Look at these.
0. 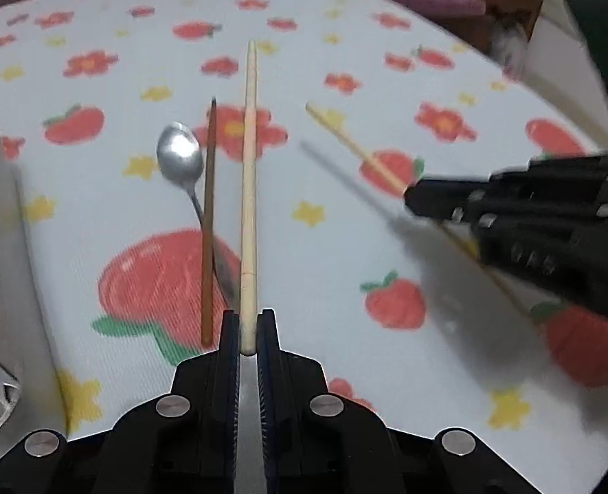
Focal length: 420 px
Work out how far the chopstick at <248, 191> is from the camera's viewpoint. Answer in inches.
roughly 6.4 inches
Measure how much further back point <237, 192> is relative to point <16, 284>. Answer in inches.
roughly 4.1 inches
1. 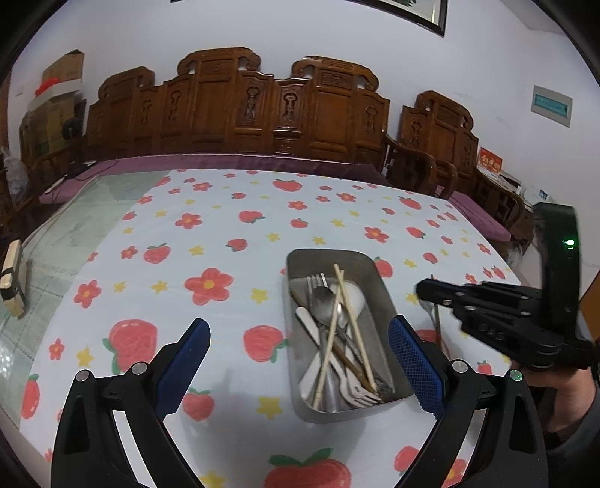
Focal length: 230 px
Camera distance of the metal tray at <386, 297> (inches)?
roughly 10.5 inches
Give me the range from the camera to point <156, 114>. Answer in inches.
roughly 40.3 inches
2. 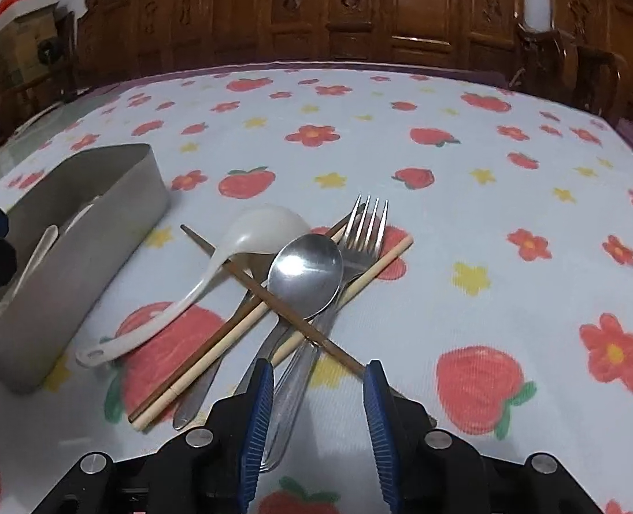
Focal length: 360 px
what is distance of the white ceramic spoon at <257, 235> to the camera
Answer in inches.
roughly 8.4 inches
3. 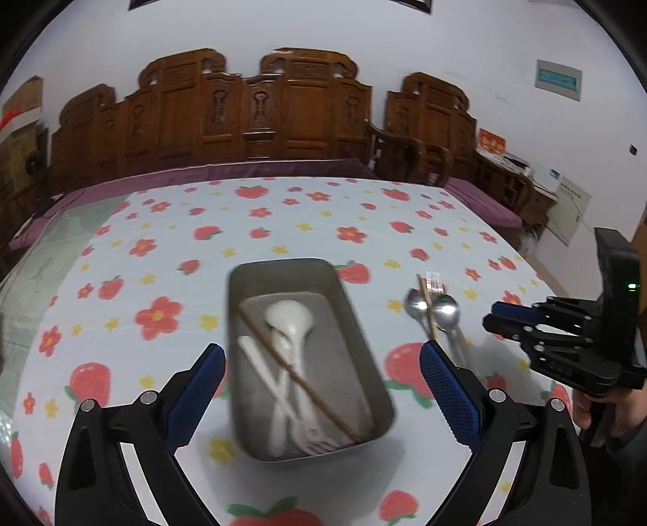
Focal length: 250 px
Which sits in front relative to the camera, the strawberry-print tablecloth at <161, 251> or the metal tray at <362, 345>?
the metal tray
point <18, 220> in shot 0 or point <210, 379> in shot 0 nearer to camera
point <210, 379> in shot 0
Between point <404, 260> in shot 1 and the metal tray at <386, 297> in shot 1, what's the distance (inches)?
roughly 7.1 inches
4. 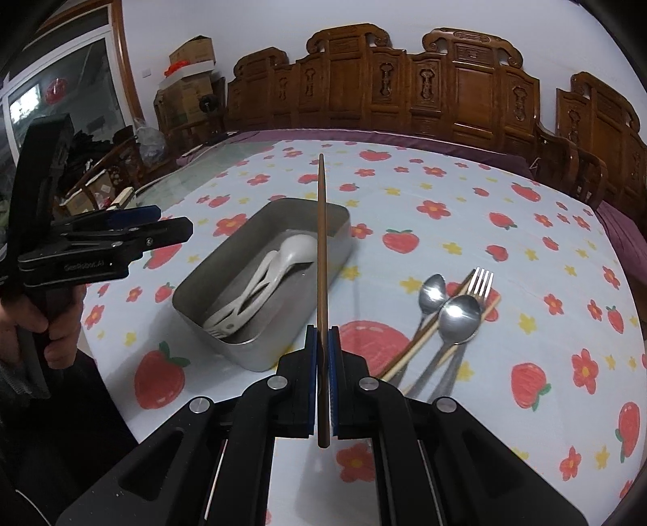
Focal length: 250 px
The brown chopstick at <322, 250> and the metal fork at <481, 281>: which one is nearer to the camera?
the brown chopstick
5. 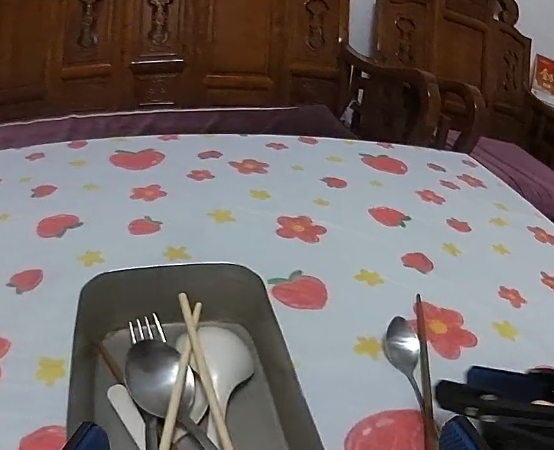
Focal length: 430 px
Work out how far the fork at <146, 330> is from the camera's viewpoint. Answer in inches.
roughly 10.3 inches
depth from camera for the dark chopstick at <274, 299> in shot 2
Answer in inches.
roughly 7.3 inches
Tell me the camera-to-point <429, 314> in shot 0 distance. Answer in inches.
roughly 8.6 inches
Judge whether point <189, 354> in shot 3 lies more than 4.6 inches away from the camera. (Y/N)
Y
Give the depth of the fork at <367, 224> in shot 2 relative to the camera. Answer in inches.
roughly 9.3 inches
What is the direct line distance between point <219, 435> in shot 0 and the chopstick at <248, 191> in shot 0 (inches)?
roughly 4.2 inches
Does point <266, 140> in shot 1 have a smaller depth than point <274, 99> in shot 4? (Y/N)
Y
